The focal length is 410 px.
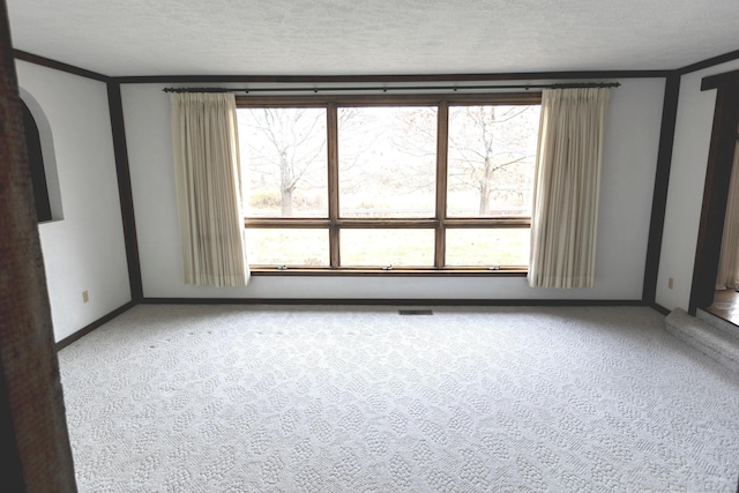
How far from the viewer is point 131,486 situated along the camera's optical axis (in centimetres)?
206

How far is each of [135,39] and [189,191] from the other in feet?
5.36

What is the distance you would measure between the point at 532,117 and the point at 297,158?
2507 mm

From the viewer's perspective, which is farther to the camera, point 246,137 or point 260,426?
point 246,137

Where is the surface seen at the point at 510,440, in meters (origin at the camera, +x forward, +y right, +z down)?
(2.37, 0.82, 1.13)

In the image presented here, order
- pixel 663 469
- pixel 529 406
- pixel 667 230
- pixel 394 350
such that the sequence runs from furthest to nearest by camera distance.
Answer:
pixel 667 230
pixel 394 350
pixel 529 406
pixel 663 469

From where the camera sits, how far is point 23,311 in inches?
16.7

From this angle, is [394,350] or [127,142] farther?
[127,142]

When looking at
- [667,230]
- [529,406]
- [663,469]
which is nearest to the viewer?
[663,469]

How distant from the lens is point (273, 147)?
172 inches

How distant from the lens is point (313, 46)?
10.2ft

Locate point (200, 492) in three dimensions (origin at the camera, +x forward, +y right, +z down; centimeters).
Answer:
(202, -84, 122)

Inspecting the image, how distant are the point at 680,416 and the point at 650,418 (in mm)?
207

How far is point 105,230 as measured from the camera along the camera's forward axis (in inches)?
164

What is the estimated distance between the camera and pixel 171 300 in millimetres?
4637

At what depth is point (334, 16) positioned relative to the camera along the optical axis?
8.21 ft

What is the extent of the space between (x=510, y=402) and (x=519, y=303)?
6.44 feet

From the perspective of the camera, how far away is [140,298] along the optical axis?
4.64 metres

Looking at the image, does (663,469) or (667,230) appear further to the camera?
(667,230)

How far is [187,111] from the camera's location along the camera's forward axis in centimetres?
414

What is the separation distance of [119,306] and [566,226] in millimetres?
4805

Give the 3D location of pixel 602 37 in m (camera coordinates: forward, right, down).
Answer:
(2.93, 1.67, -1.50)

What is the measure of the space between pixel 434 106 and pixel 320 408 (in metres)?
3.12
